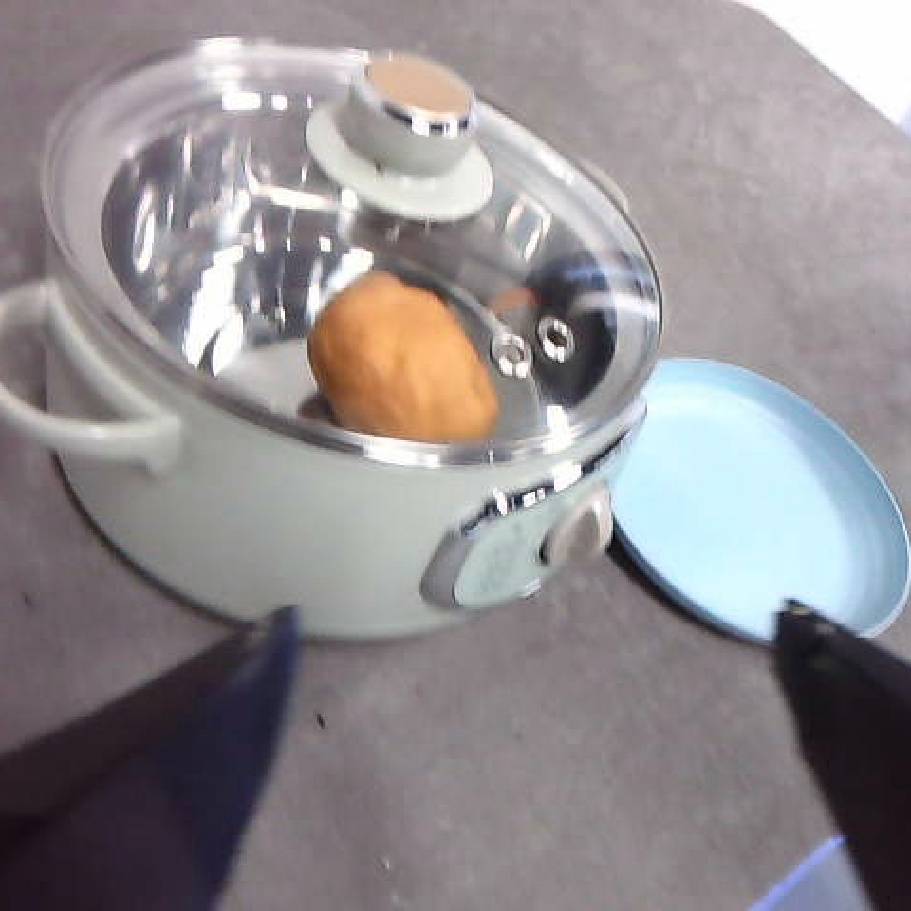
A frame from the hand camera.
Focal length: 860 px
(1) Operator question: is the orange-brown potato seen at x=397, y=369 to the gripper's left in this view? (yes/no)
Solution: yes
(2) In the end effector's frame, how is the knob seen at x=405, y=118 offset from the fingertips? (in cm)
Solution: 4.5 to the left, then 7.7 up, then 19.9 forward
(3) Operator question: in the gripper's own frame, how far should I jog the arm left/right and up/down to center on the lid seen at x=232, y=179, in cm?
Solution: 13.5 to the left, then 5.3 up
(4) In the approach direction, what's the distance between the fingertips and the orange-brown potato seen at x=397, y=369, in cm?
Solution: 23.1
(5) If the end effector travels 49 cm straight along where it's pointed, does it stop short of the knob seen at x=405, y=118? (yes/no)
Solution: no
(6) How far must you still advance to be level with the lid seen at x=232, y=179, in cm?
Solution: 28.3
